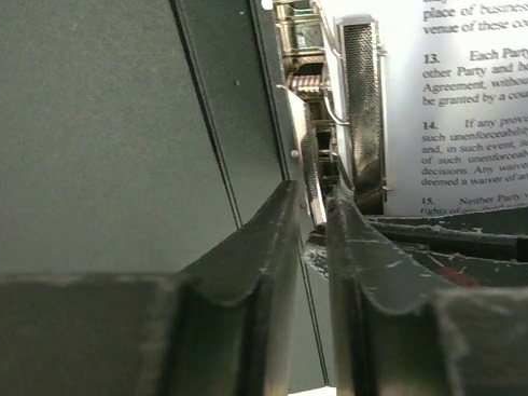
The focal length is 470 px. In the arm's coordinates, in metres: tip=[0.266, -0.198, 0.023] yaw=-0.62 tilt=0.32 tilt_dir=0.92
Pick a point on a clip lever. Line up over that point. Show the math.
Clip lever: pixel (306, 138)
Going straight down, the gripper lands at: (309, 187)
Gap right in the picture ≈ -0.001 m
Gap up in the picture ≈ 0.019 m
Picture right, in the arm's axes = (cos(yaw), sin(yaw)) = (cos(-0.62), sin(-0.62)) = (0.814, -0.581)
Picture up, in the arm's axes = (-sin(yaw), cos(yaw)) = (0.581, 0.814)
Move = gap right * picture right + gap up * picture up = -0.001 * (0.814, -0.581) + 0.019 * (0.581, 0.814) = (0.010, 0.016) m
Goal = tip + move = (0.266, -0.198) + (0.010, 0.016) = (0.276, -0.182) m
Length of the move = sqrt(0.010^2 + 0.016^2) = 0.019 m
Already lined up (within 0.02 m)? 0.019 < 0.02, so yes
